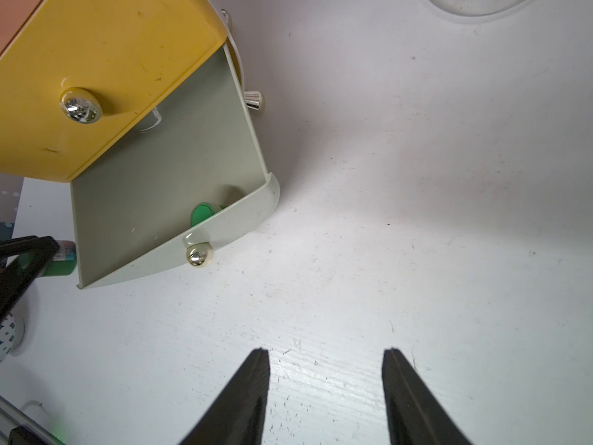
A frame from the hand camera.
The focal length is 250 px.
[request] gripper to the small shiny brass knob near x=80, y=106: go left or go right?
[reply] Left, judging by the image.
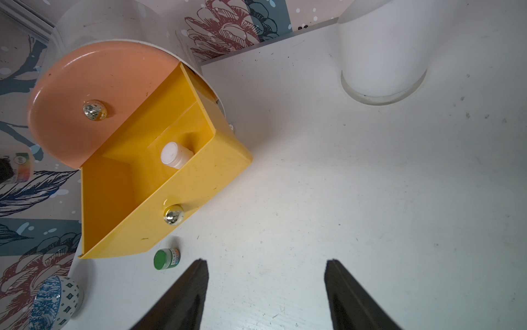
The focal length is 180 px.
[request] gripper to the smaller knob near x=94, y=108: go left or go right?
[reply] Left, judging by the image.
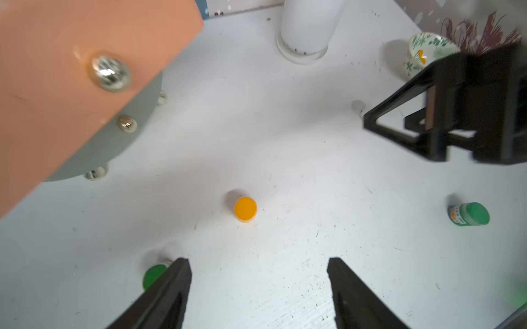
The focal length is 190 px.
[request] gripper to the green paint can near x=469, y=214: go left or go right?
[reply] Right, judging by the image.
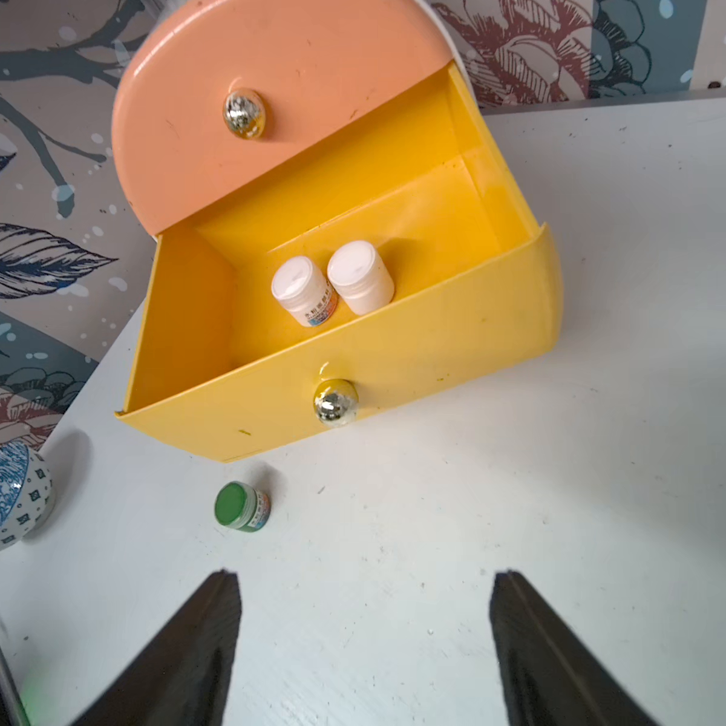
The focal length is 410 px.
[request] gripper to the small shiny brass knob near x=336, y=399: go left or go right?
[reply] Left, judging by the image.
